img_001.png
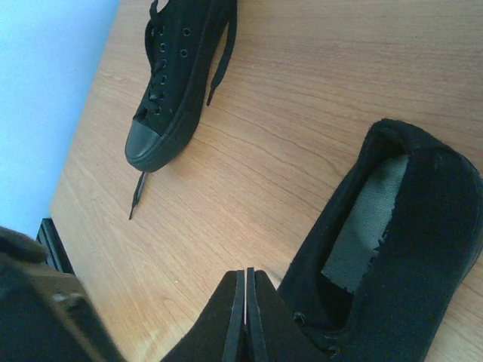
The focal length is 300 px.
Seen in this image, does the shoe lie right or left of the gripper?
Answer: Right
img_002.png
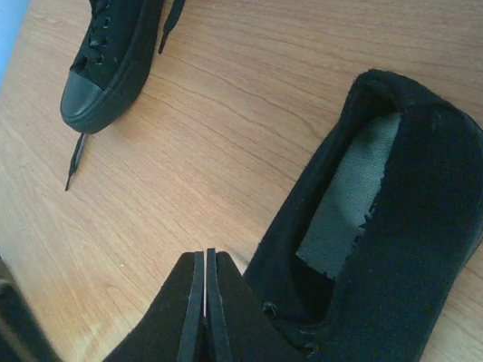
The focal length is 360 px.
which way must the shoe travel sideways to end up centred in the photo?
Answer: Left
